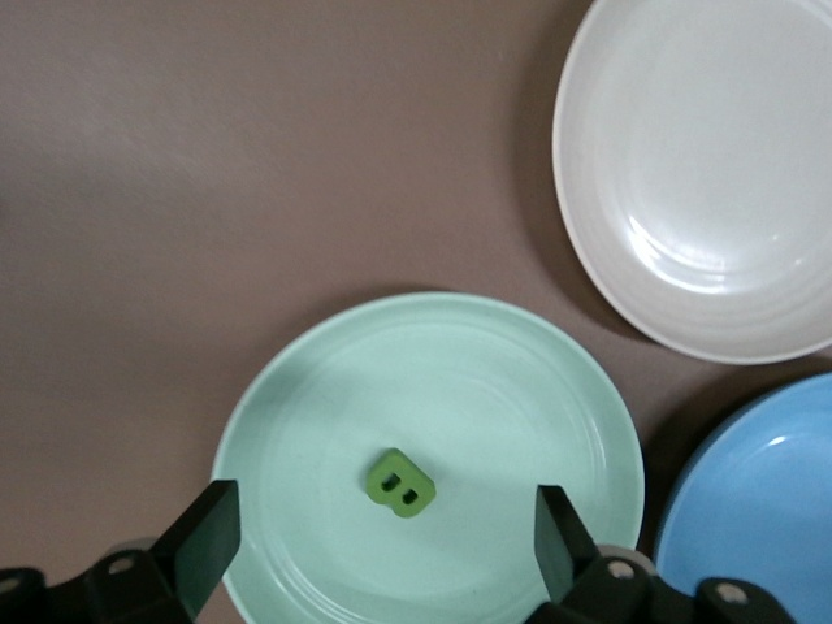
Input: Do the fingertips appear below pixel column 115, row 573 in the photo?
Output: No.
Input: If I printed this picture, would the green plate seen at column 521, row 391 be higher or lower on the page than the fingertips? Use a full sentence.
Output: In the picture, the green plate seen at column 521, row 391 appears higher than the fingertips.
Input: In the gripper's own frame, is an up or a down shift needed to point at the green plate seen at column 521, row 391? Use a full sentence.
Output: For pointing at the green plate seen at column 521, row 391, the required vertical shift in the end effector's frame is up.
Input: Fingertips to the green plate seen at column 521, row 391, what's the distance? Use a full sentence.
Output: Measured at the fingertips, my distance to the green plate seen at column 521, row 391 is 9.9 cm.
